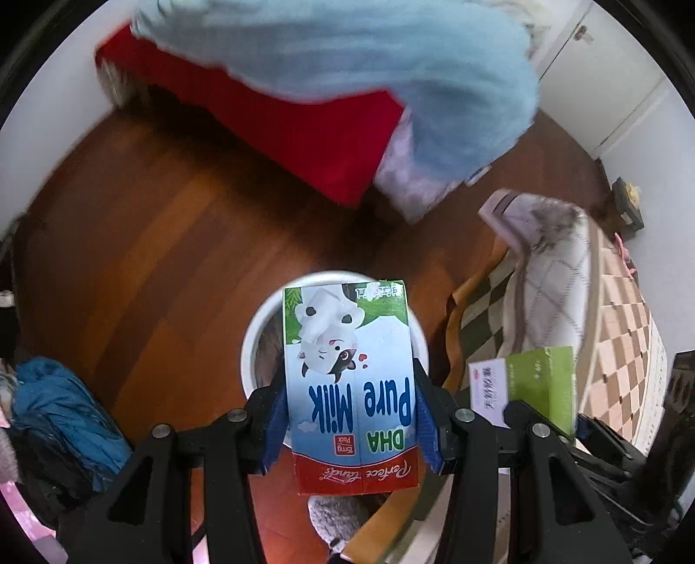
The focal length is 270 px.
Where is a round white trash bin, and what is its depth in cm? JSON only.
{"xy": [256, 339], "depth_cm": 32.6}
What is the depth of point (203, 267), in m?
0.614
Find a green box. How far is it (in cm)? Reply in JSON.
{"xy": [539, 382], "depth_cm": 12.8}
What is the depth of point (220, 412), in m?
0.522
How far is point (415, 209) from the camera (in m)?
0.512
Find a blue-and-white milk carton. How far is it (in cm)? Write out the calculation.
Pixel: (348, 382)
Edges: (284, 384), (414, 381)
Apparent size = sqrt((414 - 284)^2 + (384 - 381)^2) = 130 px
True size ≈ 4.8 cm
Depth = focal length * true size / apparent size = 270 * 4.8 / 130 = 10.0 cm
